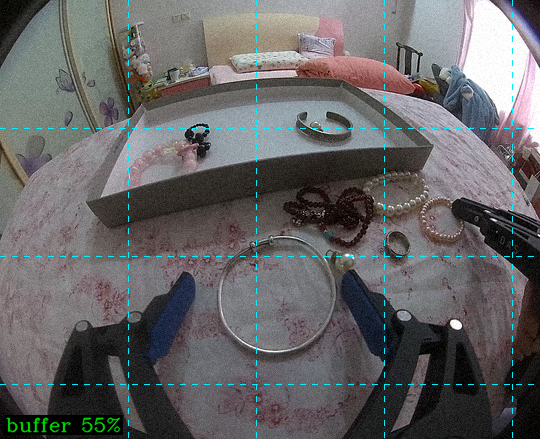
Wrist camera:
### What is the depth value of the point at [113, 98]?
118.0 cm

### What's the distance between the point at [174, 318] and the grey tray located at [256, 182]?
10.3 cm

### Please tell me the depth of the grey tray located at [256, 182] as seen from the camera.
14.5 cm

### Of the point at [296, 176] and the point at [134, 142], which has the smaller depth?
the point at [296, 176]

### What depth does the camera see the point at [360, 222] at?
14.3 cm

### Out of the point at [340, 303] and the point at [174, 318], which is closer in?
the point at [174, 318]

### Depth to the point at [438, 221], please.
14.3 cm

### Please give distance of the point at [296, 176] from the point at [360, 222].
5.9 cm

